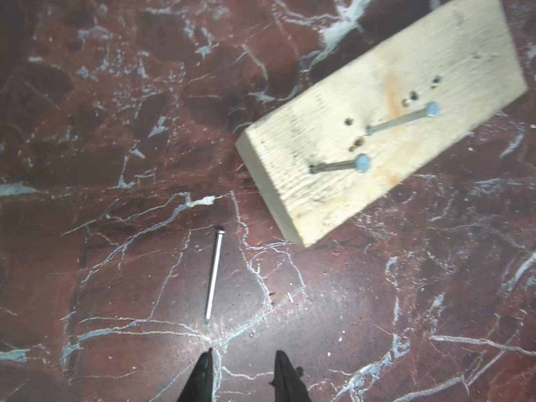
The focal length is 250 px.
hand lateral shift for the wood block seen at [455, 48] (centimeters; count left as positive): -14.5
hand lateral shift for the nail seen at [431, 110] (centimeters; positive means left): -9.0
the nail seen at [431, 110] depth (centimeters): 11.8
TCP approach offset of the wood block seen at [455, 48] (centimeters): 13.7
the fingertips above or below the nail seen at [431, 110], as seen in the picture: below
